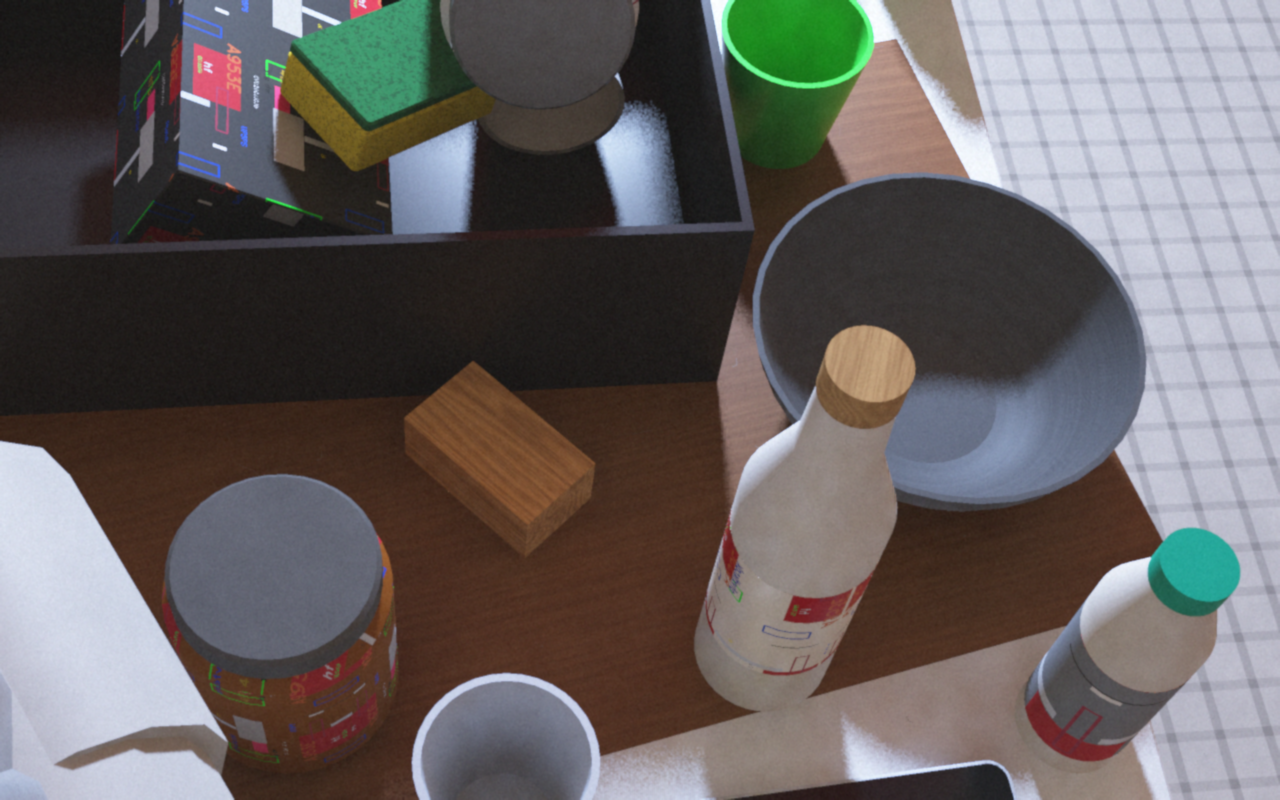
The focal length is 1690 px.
Say which is nearer to the lens: the cup seen at [796, 55] or the block seen at [498, 458].
1. the block
2. the cup
Answer: 1
please estimate depth for the sponge seen at [381, 83]
1. 40.2 cm
2. 75.1 cm
Answer: 2
What's the length of the vector from the cup seen at [796, 55] to point [442, 378]?
1. 13.9 cm
2. 7.2 cm
3. 27.0 cm
4. 3.7 cm
Answer: 3
I need the actual distance from point [397, 687] to the block seen at [498, 458], not the on-screen one.
1. 42.2 cm
2. 21.4 cm
3. 10.9 cm
Answer: 3
What is the distance between the camera and the bottle seen at [1127, 652]?
1. 119.6 cm
2. 34.4 cm
3. 223.0 cm
4. 64.2 cm
Answer: 4
Depth reading at point [629, 100]?
1. 179.3 cm
2. 90.9 cm
Answer: 2
